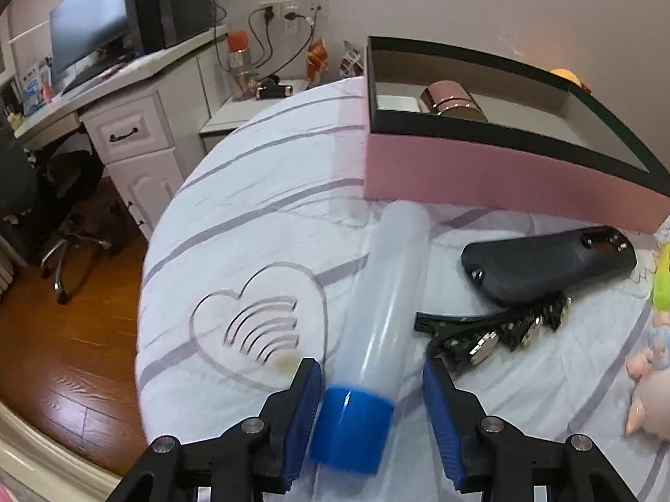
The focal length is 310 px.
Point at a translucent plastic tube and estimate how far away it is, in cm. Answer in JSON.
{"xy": [366, 374], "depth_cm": 10.2}
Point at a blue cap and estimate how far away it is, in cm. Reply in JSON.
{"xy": [352, 426], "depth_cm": 9.0}
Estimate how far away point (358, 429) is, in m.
0.090
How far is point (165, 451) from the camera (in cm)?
5.8
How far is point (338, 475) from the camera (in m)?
0.097
